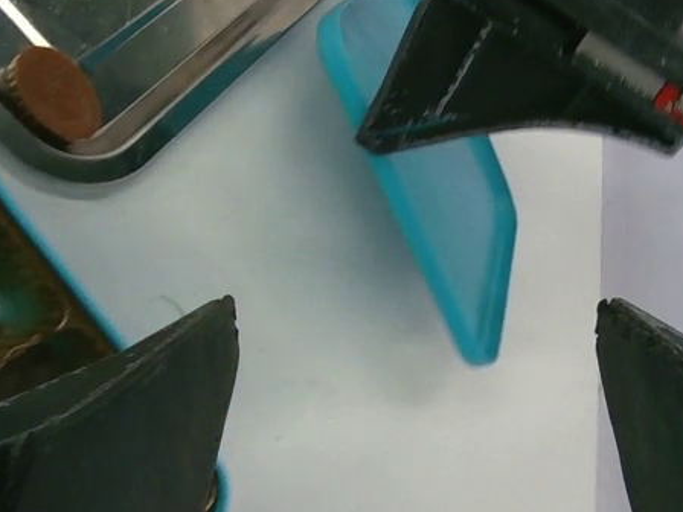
Can you tell me whether the spot at pixel x=151, y=425 or the spot at pixel x=308, y=322 is closer to the camera?
=> The spot at pixel x=151, y=425 is nearer the lens.
How far does the spot at pixel x=638, y=413 lie from the point of view of this shot?
=> About 4.6 inches from the camera.
For this image, determine the depth of the spot at pixel x=134, y=358.
=> Around 4.3 inches.
Estimate the distance from the camera to the spot at pixel x=215, y=310.
=> 5.5 inches, roughly.
How far would I have to move to get from the spot at pixel x=308, y=322 to the spot at pixel x=638, y=413 in a straight line?
=> approx 9.5 inches
Tell me which of the spot at pixel x=391, y=492 and the spot at pixel x=189, y=28 is more distant from the lens.
=> The spot at pixel x=391, y=492 is the more distant one.
